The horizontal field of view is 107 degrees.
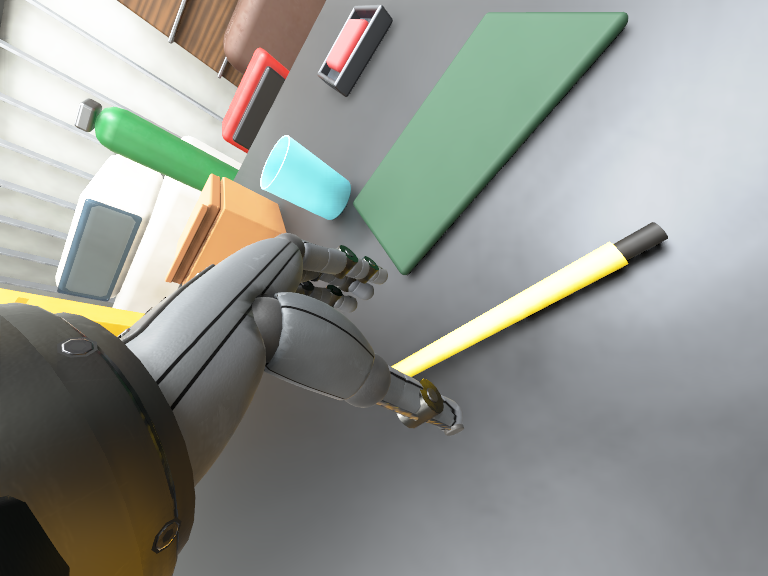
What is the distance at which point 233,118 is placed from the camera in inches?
72.32

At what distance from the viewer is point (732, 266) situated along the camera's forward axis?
12.0 centimetres

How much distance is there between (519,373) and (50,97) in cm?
470.5

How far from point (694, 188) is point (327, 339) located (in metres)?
0.18

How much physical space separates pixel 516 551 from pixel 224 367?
175 mm

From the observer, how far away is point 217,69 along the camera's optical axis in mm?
2780

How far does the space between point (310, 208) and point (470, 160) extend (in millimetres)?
203

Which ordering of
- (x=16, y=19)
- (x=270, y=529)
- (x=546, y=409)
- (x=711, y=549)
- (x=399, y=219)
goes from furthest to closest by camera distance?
1. (x=16, y=19)
2. (x=270, y=529)
3. (x=399, y=219)
4. (x=546, y=409)
5. (x=711, y=549)

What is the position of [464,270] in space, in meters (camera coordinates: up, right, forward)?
(0.013, 0.060, 0.213)

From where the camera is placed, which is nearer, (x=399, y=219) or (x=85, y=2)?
(x=399, y=219)

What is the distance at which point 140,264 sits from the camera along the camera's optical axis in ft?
8.34

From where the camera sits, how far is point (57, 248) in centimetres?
364.9

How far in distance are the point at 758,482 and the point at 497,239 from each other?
0.502 feet

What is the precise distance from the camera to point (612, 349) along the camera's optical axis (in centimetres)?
14.0

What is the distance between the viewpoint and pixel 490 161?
0.21 metres

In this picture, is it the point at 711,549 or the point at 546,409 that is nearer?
the point at 711,549

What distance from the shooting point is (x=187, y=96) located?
312.5 cm

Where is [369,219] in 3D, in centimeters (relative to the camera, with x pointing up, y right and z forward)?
(7.2, -1.5, 30.1)

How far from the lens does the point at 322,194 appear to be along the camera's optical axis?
0.34 metres

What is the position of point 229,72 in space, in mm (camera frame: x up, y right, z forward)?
(2135, -1531, 2827)

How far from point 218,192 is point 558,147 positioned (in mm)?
445

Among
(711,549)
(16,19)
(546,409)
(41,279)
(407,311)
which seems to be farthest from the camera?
(41,279)

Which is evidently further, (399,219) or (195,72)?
(195,72)
